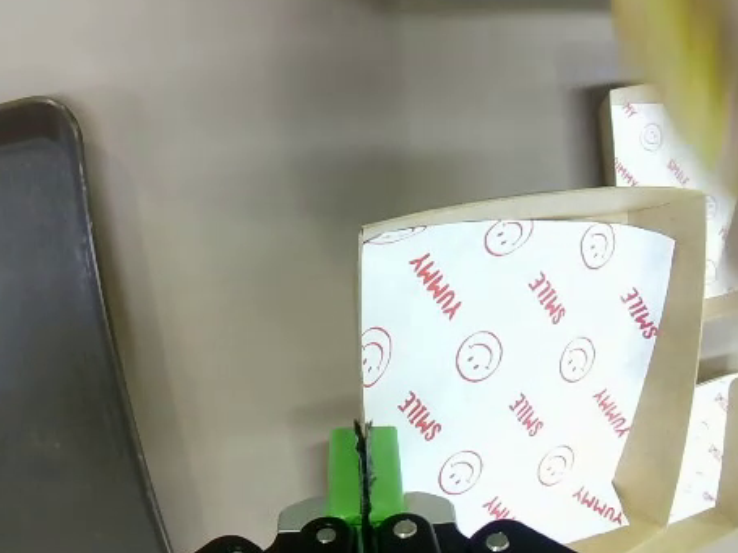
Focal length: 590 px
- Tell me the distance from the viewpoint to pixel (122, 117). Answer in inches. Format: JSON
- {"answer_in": 11.8}
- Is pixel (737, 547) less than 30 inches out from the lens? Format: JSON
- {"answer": true}
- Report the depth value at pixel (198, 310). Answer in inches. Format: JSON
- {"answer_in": 12.7}
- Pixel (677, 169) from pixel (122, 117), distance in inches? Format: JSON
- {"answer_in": 13.3}
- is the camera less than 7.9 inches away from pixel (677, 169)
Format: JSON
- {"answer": false}
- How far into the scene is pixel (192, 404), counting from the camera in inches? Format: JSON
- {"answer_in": 13.1}
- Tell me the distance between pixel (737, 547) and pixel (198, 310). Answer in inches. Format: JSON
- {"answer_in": 19.3}
